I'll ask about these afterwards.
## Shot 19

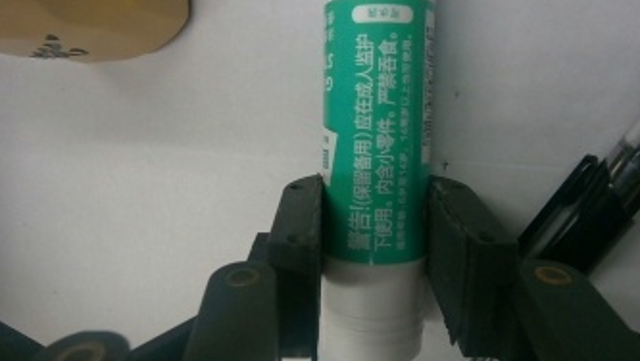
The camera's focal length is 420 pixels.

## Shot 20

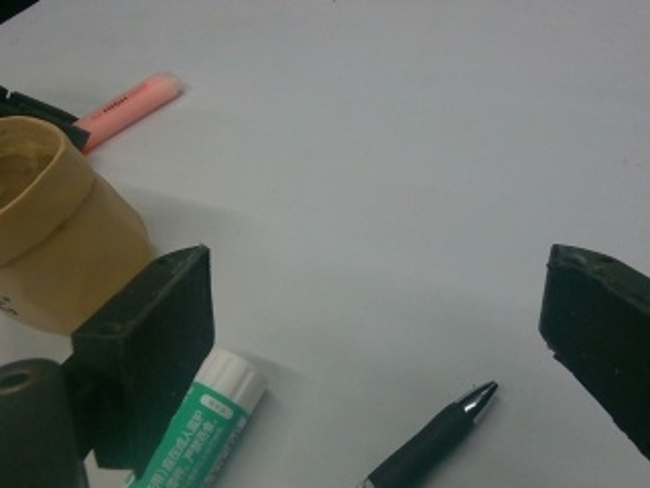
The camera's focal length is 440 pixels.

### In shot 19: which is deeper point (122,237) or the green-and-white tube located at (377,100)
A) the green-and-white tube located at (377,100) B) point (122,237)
B

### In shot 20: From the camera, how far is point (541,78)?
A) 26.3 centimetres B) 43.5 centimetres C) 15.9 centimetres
A

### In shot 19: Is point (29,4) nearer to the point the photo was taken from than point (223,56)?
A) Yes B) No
A

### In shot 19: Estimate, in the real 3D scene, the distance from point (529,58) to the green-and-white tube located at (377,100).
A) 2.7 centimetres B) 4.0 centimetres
B

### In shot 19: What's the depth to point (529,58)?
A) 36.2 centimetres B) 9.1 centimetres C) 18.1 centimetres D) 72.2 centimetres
B

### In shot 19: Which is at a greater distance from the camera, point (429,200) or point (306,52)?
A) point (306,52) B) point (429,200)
A

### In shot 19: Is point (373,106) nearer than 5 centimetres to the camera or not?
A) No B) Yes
A

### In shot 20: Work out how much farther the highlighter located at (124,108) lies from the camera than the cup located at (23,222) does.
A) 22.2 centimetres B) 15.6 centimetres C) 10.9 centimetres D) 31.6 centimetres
B

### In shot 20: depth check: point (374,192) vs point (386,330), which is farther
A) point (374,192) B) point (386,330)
A

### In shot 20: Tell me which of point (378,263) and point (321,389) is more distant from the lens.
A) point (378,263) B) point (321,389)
A

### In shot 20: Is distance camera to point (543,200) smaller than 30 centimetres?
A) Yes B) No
A

